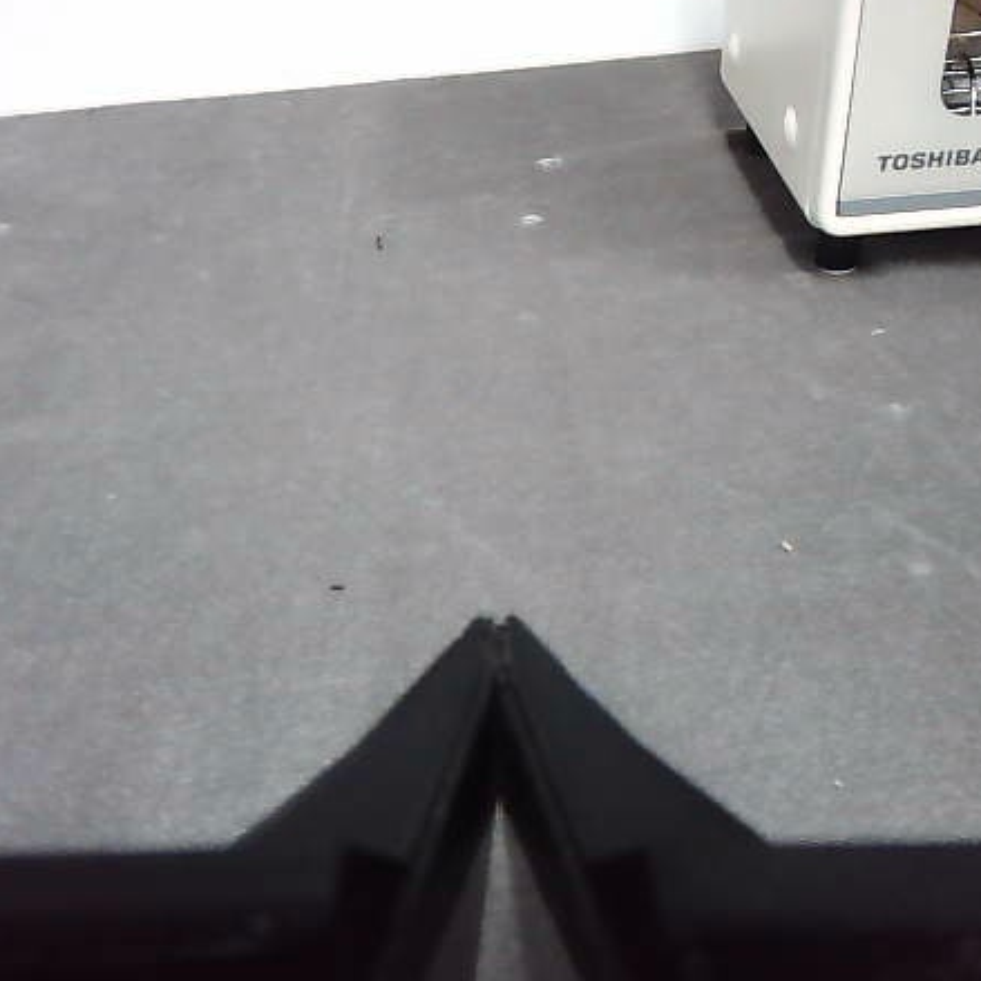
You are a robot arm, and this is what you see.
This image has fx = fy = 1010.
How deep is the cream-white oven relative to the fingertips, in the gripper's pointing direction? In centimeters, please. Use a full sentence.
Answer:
Projected onto the approach axis, the distance from the fingertips to the cream-white oven comes to 28.7 cm.
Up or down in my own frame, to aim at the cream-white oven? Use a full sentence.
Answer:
To face the cream-white oven head-on, the arm should shift in its camera frame up.
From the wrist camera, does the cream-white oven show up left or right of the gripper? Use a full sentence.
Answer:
The cream-white oven is positioned to the gripper's right.
